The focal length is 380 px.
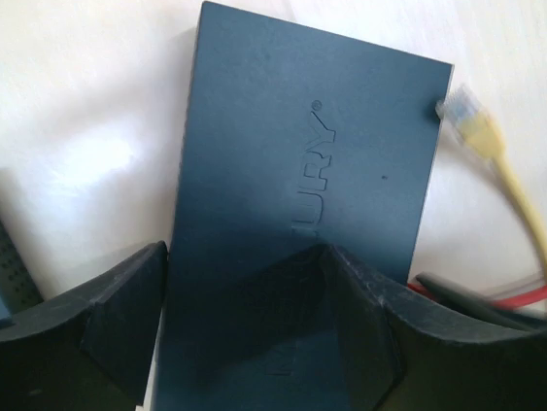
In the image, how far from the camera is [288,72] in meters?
0.13

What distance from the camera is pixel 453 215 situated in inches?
7.36

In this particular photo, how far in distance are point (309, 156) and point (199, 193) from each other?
0.04m

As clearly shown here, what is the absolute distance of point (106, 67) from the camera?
0.14 metres

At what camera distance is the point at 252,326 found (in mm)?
139

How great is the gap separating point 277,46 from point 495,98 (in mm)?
119

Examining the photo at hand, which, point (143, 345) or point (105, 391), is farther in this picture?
point (143, 345)

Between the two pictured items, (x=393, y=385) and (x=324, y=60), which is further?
(x=324, y=60)

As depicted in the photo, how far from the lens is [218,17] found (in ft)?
0.38

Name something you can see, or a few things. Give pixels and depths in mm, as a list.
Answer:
- switch (310, 119): 131 mm

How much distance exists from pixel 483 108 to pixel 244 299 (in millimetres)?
142

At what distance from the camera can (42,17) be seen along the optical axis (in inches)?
5.26

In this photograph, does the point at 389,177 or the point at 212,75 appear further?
the point at 389,177

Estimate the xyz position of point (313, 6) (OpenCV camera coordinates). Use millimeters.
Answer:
(16, -81, 155)

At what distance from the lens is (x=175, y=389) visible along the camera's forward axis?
5.33 inches

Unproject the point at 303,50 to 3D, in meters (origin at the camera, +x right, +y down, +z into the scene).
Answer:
(0.010, -0.051, 0.126)

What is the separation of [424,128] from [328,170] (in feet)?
0.13

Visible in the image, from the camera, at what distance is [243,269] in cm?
13.4
